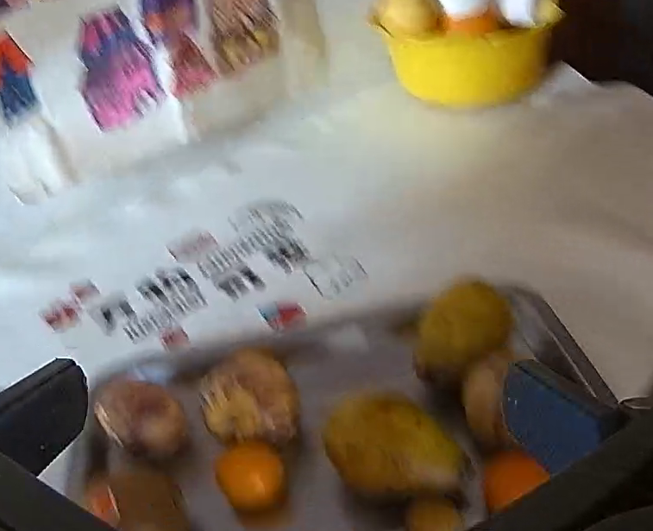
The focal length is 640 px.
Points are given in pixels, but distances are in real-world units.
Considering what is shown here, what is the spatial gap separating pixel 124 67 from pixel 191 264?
0.669 ft

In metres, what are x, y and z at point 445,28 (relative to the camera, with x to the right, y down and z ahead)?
(0.124, -0.239, 0.624)

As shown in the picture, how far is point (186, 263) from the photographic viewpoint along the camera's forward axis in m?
0.526

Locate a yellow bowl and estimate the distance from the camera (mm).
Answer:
(469, 56), 606 mm

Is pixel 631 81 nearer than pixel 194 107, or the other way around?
pixel 194 107

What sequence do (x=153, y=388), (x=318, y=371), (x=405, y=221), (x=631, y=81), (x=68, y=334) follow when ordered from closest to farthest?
(x=153, y=388)
(x=318, y=371)
(x=68, y=334)
(x=405, y=221)
(x=631, y=81)

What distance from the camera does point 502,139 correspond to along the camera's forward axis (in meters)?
0.614

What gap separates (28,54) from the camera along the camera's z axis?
0.504 m

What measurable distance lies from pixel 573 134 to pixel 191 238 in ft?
1.246

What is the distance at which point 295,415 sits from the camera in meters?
0.345

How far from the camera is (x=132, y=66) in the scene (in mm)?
569

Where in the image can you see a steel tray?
(573,350)

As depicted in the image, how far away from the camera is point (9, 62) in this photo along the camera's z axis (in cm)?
49.5

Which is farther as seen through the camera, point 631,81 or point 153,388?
point 631,81

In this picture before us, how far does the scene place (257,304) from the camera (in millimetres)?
473

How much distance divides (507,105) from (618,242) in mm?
262

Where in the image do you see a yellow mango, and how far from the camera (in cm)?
(465,328), 35.3 cm

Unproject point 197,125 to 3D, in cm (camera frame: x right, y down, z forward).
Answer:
(-12.9, -14.0, 63.4)

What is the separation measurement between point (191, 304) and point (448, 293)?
0.205 meters

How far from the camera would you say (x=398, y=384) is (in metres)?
0.388
